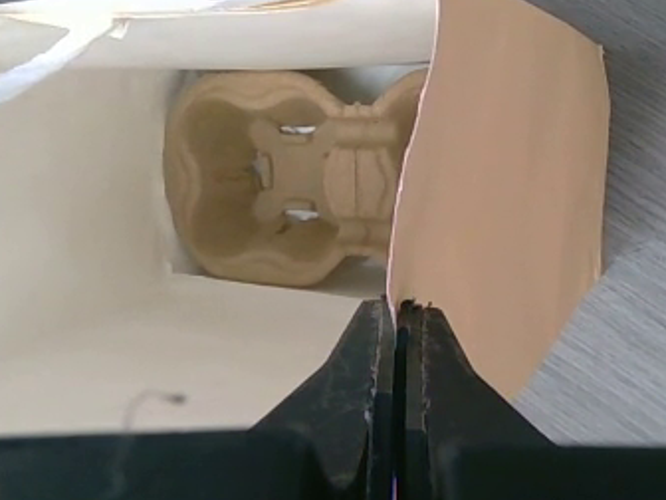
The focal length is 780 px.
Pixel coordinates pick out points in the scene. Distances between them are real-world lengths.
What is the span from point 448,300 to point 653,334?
233mm

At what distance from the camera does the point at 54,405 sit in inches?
12.03

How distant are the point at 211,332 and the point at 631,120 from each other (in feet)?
0.71

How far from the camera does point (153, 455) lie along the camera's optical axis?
0.117 ft

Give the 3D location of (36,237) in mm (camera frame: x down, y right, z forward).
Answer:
(-6, -122, 337)

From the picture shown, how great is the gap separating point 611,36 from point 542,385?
177 mm

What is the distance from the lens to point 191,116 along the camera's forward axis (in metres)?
0.39

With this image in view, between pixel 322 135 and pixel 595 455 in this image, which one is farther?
pixel 322 135

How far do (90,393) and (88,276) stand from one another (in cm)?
6.8

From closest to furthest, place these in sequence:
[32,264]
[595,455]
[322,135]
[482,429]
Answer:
[595,455] < [482,429] < [32,264] < [322,135]

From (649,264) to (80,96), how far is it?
0.882 ft

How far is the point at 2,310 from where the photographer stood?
32.5 cm

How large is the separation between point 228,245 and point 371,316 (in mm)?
284

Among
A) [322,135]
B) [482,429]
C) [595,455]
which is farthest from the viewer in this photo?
[322,135]

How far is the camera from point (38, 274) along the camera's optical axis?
1.114 feet

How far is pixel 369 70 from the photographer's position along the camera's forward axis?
37.6 centimetres

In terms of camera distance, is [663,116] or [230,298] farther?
[230,298]

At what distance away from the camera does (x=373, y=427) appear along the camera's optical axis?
8.6 centimetres

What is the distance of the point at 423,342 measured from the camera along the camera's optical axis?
0.12 meters

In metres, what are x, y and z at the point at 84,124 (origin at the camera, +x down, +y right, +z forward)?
(-0.055, -0.108, 0.351)

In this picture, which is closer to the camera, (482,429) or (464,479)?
(464,479)

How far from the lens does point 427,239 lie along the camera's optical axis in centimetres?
15.7

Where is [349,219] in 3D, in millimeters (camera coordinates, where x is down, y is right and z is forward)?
(-15, 9, 377)
